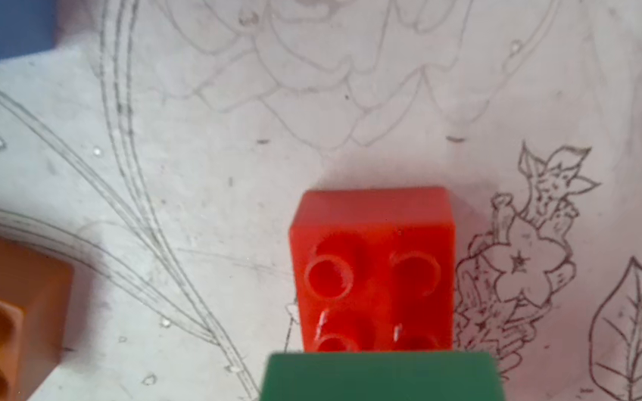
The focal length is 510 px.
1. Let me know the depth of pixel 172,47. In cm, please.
10.8 cm from the camera.
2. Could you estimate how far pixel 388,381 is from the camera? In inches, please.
It's about 2.3 in away.
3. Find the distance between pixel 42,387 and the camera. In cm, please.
About 14.2 cm.
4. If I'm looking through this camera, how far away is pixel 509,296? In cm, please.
The depth is 11.6 cm.
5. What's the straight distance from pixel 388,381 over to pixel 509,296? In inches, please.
Looks like 2.7 in.
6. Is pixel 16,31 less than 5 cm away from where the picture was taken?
no
